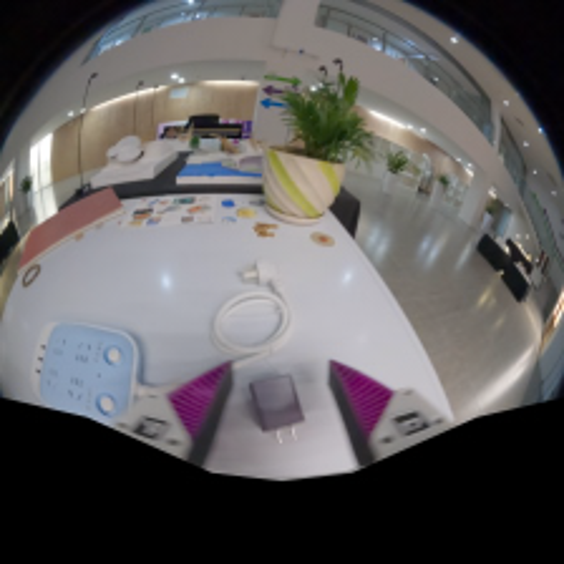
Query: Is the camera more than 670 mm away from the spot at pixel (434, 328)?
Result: Yes.
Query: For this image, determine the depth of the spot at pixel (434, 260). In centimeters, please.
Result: About 233.1 cm.
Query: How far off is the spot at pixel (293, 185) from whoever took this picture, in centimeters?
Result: About 38.5 cm.
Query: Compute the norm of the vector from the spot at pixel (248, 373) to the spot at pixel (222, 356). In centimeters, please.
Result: About 3.3 cm.
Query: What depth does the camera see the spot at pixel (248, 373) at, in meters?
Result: About 0.206 m.
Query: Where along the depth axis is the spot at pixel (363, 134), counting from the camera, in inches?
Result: About 13.1 in.
